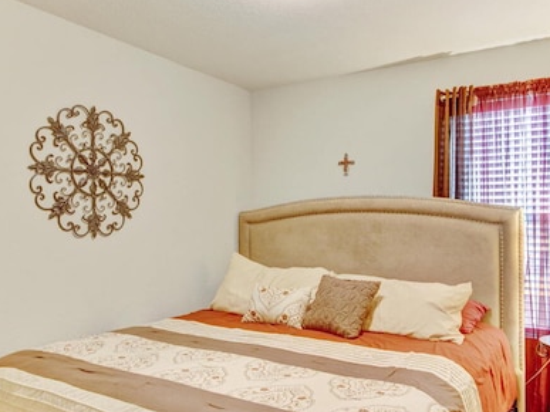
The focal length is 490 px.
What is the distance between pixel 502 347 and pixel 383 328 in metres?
0.67

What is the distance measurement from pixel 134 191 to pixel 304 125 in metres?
1.51

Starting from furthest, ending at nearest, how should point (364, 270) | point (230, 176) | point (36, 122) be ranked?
point (230, 176) → point (364, 270) → point (36, 122)

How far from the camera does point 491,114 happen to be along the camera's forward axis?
3.13 meters

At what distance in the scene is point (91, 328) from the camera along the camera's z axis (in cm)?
289

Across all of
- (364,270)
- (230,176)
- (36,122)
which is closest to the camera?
(36,122)

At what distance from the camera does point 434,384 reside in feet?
6.14

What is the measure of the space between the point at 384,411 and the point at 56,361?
145 centimetres

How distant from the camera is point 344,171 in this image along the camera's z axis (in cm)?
374

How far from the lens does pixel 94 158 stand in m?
2.93

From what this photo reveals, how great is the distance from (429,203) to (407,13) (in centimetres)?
121

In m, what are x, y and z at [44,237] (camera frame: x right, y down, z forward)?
(-1.24, 0.17, 2.68)

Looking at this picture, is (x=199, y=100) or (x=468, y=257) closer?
(x=468, y=257)

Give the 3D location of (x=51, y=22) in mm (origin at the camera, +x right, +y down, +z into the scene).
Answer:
(-1231, -1018, 2742)

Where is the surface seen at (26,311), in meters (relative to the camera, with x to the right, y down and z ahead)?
(-1.29, 0.55, 2.57)

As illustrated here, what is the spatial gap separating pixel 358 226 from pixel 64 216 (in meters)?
1.90

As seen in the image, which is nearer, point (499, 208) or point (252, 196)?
point (499, 208)

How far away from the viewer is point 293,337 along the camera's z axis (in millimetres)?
2631

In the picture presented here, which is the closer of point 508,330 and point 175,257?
point 508,330

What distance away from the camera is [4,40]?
2527mm

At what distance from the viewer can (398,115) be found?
11.5 feet

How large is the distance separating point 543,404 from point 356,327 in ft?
4.31

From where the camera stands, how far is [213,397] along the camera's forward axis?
1.74 meters
